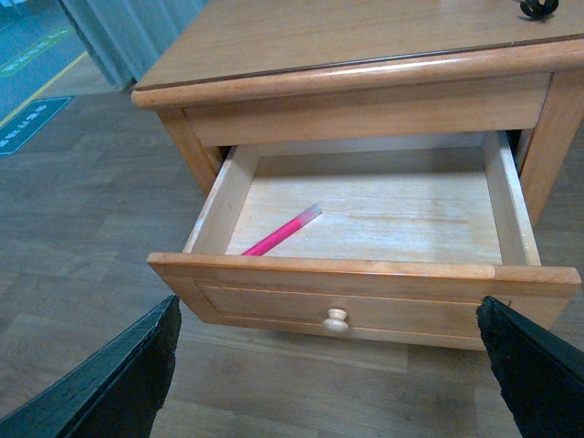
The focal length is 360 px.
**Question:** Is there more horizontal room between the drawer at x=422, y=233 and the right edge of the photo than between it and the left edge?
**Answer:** no

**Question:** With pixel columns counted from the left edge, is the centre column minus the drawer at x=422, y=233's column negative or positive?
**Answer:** negative

